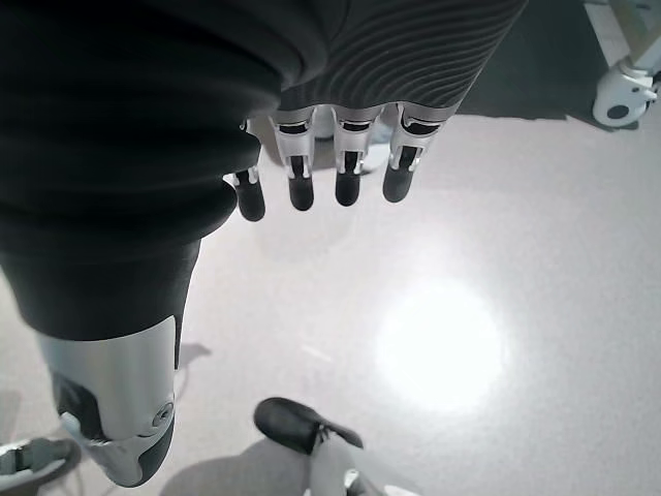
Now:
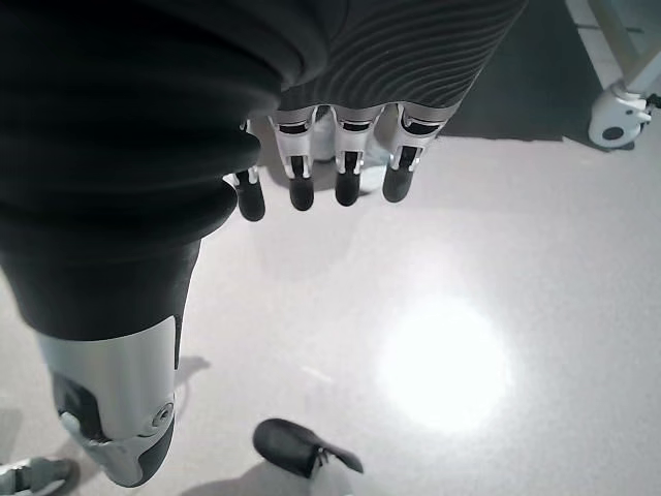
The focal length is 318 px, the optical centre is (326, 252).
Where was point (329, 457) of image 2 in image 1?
[330, 434]
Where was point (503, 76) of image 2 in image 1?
[507, 53]
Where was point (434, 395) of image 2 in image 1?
[433, 374]
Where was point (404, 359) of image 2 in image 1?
[403, 339]
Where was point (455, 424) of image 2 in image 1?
[454, 402]
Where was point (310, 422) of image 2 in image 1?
[310, 400]
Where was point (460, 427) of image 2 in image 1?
[458, 405]
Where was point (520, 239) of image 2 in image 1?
[521, 219]
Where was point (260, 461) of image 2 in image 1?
[261, 438]
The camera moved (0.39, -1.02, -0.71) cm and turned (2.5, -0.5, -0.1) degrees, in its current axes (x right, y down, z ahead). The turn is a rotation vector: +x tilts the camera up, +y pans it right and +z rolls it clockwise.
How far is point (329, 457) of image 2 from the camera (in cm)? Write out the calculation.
Same point in image 1: (330, 434)
Lens distortion: small
Without the rotation = (330, 434) rotated by (-2.5, 0.5, 0.1) degrees = (333, 453)
Disparity in x = 333 - 329 = 4 px, too small to triangulate
Estimated depth ~ 51.3 cm
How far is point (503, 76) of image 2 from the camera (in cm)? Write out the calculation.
Same point in image 1: (507, 53)
Lens distortion: small
Without the rotation = (507, 53) rotated by (-2.5, 0.5, 0.1) degrees = (506, 71)
Disparity in y = 71 - 76 = -5 px, too small to triangulate
Estimated depth ~ 78.3 cm
